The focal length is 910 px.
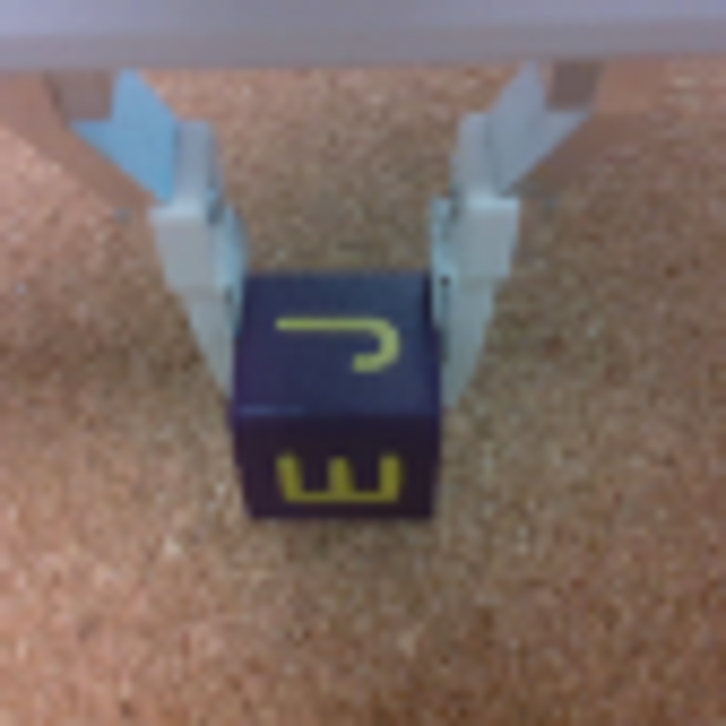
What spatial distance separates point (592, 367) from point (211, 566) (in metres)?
0.109

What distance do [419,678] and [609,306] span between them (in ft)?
0.374

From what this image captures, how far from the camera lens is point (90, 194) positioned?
0.282 meters

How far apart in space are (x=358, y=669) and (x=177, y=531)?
0.179ft

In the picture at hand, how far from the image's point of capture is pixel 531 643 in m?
0.199

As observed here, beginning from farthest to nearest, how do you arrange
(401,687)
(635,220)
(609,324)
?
(635,220) > (609,324) > (401,687)

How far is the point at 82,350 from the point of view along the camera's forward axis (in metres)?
0.249

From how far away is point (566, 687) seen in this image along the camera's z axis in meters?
0.193

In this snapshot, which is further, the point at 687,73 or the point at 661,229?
the point at 687,73

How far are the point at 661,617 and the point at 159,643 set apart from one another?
0.110 metres

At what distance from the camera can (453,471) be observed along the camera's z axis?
0.224 meters

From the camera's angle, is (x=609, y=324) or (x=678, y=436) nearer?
(x=678, y=436)

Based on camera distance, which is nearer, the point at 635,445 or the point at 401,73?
the point at 635,445

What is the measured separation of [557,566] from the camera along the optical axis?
0.209 m

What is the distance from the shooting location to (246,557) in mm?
213

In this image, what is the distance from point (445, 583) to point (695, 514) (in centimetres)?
6.2

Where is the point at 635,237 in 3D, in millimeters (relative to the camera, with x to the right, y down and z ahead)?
(76, -37, 264)

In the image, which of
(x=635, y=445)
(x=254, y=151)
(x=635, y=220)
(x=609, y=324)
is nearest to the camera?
(x=635, y=445)

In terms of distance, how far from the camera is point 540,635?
0.200 meters

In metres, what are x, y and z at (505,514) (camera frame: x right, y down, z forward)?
(0.032, 0.036, 0.217)

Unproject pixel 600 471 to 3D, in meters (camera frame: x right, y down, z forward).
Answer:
(0.056, 0.026, 0.222)

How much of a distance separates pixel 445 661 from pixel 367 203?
0.457 ft

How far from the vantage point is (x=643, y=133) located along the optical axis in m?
0.288
